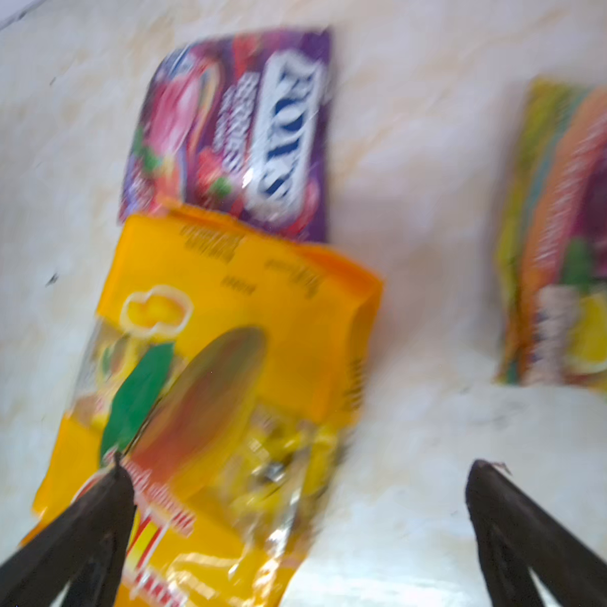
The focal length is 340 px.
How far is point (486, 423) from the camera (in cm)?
16.3
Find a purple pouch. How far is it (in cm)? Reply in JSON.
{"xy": [236, 132], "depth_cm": 20.0}
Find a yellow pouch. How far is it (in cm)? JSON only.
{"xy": [236, 325], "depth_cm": 15.4}
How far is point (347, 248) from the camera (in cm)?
20.1
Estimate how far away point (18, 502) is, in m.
0.259
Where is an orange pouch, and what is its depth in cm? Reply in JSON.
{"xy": [226, 375], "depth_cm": 14.9}
